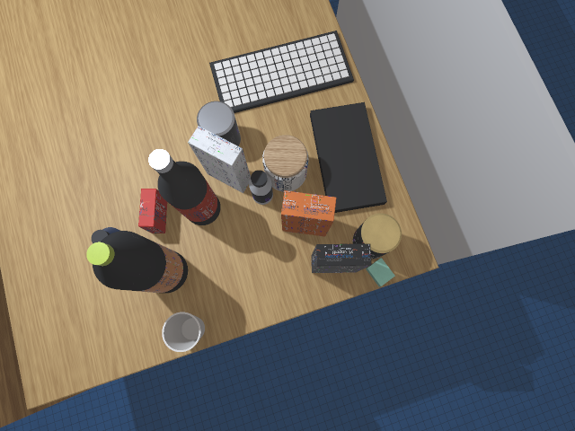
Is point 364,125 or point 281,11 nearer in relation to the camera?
point 364,125

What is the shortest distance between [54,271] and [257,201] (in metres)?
0.439

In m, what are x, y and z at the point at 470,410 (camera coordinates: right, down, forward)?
(0.657, 0.702, 1.481)

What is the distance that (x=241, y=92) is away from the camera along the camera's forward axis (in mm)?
908

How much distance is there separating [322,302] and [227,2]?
28.63 inches

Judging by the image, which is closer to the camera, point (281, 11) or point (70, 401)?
point (281, 11)

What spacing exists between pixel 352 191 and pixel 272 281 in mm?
247

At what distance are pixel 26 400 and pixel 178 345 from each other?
32.7 centimetres

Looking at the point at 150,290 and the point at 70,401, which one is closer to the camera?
the point at 150,290

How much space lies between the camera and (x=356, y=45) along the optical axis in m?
1.521

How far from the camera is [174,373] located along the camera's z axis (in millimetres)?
1509

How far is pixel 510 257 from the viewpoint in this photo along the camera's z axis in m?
1.596

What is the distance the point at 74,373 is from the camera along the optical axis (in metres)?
0.802

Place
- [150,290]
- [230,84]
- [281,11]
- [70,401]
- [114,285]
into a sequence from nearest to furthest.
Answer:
[114,285] → [150,290] → [230,84] → [281,11] → [70,401]

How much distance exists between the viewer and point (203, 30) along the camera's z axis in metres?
0.960

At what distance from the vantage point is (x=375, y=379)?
150.4cm

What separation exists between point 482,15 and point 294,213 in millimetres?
545

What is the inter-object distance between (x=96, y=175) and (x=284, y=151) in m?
0.419

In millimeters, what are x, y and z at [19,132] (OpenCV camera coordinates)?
(-591, -183, 907)

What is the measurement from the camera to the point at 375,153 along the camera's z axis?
867 mm

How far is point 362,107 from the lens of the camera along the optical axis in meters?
0.889

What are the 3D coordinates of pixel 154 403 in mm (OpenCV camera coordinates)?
(-482, 680, 1488)

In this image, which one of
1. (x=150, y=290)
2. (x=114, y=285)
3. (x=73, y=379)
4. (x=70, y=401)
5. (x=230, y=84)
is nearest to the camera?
(x=114, y=285)
